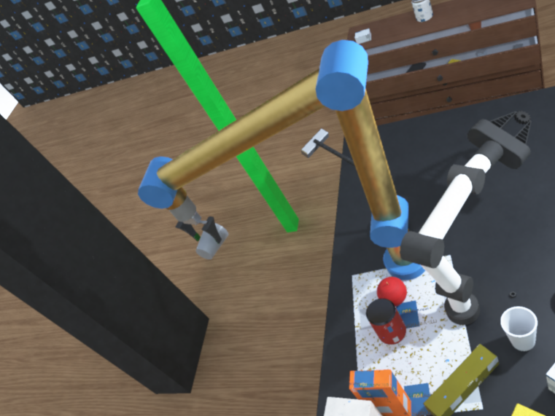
1. I'm trying to figure out if the box at pixel (381, 393) or the cup at pixel (211, 243) is closer to the camera. Which?
box
2. depth of the can at pixel (386, 321)
Report lengths in feet. A rough figure will do.
4
3. Find the depth of pixel (416, 63). Report lengths in feet. A rough figure will do.
9
4. What depth would a depth sensor at the camera report for pixel (534, 219) (feet)? A rough figure will do.
5
